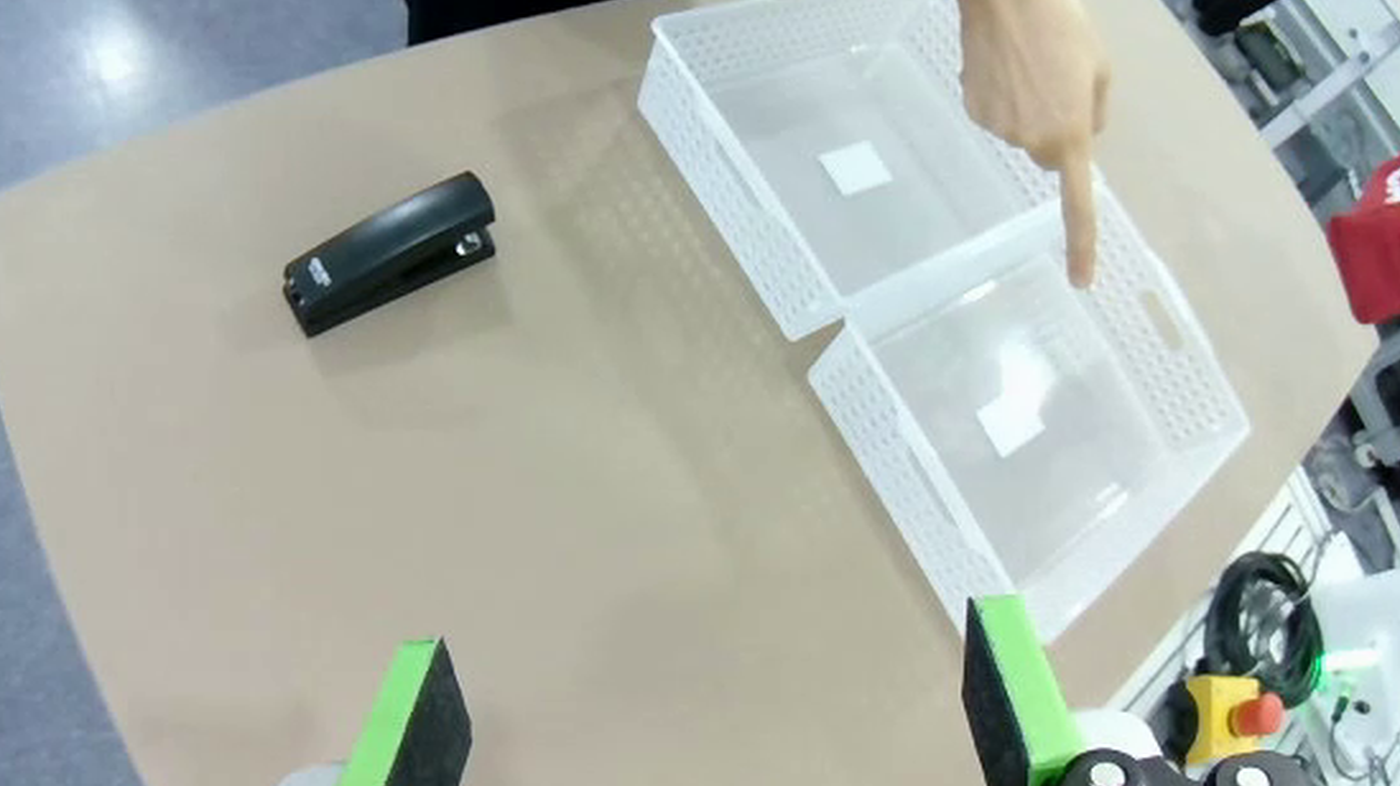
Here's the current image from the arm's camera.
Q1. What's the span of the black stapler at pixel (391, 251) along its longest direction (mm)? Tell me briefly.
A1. 119 mm or so.

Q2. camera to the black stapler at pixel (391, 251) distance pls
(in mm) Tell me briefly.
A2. Estimated at 460 mm.

